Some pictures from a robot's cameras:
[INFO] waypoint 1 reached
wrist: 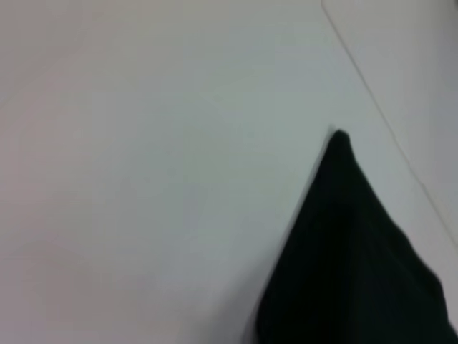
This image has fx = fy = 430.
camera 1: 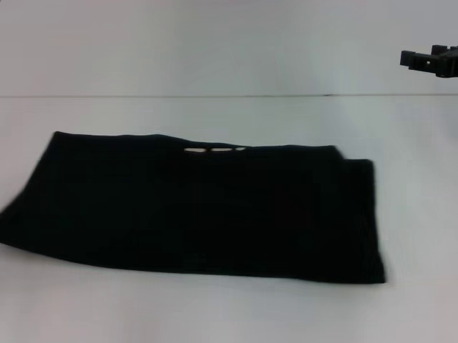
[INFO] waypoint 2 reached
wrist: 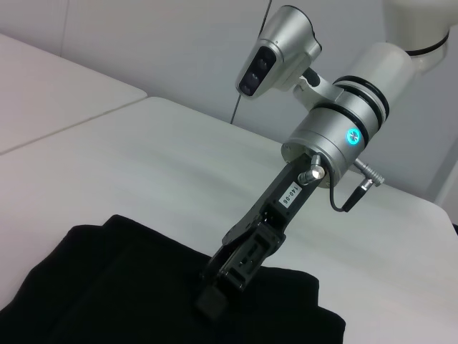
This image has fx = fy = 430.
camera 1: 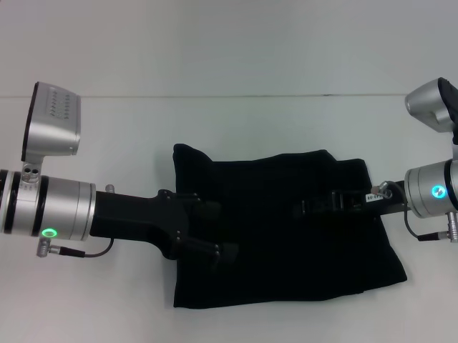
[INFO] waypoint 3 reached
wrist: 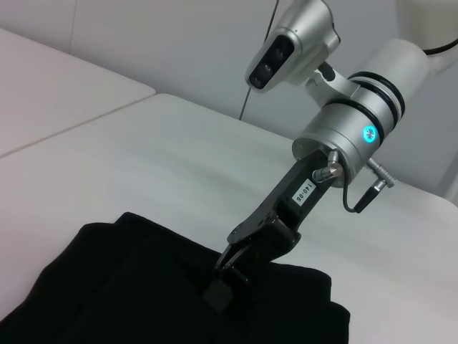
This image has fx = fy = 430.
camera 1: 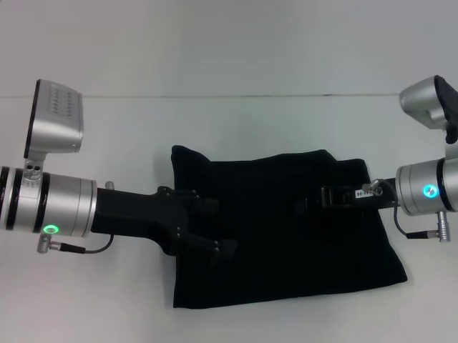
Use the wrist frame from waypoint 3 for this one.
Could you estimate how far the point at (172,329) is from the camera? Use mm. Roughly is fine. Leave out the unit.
328
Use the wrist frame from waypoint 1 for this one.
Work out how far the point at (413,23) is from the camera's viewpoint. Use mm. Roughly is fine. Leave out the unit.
612
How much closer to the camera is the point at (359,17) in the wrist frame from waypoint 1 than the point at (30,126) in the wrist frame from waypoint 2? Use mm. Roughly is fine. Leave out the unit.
122
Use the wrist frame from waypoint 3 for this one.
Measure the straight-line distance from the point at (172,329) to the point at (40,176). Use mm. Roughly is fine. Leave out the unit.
238
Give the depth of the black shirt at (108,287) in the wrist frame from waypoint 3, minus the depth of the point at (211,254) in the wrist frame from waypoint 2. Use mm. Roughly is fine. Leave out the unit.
-101
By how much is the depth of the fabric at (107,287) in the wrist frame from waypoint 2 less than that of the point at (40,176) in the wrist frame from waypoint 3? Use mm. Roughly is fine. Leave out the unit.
112
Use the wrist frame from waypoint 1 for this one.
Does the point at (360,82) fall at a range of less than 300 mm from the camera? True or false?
False
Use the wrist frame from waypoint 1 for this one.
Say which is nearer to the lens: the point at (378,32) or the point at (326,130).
point at (326,130)
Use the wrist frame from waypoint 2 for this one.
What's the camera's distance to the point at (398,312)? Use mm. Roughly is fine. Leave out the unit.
452
